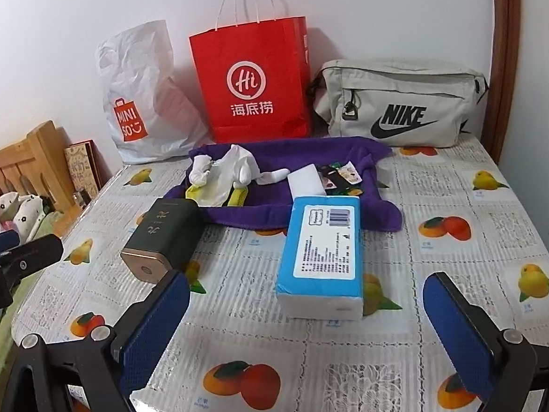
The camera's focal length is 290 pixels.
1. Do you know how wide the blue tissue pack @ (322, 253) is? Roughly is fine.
Around 89 millimeters.
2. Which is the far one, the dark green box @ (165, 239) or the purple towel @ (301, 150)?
The purple towel.
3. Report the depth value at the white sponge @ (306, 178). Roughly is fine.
Around 458 millimeters.
